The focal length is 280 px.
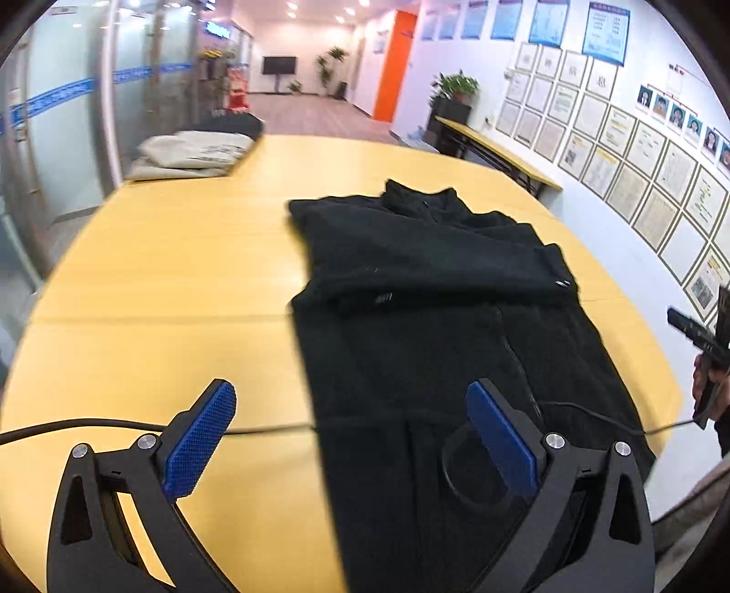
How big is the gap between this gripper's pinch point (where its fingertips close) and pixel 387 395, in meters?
0.12

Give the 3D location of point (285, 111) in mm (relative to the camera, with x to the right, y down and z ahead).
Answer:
(-1140, -3069, 3764)

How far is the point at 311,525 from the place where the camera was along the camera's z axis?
16.0cm

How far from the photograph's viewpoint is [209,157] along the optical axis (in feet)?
1.63

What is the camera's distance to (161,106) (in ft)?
6.33

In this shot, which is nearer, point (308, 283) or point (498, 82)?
point (308, 283)

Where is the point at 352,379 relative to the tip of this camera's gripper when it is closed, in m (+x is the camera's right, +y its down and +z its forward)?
(-0.003, 0.035, 0.115)

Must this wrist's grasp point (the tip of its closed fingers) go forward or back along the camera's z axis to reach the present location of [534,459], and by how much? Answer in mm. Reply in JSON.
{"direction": "back", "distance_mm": 72}

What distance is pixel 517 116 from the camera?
1.75 metres

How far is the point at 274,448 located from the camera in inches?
7.79

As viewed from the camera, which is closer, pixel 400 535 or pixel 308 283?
pixel 400 535

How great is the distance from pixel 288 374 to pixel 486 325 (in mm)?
237

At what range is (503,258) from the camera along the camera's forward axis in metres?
0.41

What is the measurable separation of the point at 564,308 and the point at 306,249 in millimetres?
424

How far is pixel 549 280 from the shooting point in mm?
388

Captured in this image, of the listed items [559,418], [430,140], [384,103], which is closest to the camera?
[559,418]

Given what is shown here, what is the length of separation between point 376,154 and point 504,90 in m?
2.26

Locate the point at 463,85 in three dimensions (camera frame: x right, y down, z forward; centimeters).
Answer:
(109.9, -220.2, 213.7)

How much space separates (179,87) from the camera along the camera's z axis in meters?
2.14

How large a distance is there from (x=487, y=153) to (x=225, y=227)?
2.33m

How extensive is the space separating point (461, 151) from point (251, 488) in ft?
9.66

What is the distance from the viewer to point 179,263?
310mm

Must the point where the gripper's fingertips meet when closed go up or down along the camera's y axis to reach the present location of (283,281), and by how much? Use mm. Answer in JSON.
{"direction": "up", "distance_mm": 57}

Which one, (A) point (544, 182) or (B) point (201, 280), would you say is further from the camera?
(A) point (544, 182)

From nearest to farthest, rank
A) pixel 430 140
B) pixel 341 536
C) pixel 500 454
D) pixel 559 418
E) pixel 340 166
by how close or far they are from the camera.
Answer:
pixel 500 454
pixel 341 536
pixel 559 418
pixel 340 166
pixel 430 140

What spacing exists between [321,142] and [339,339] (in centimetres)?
66.4

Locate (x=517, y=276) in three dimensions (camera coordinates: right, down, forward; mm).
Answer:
(241, -37, 374)
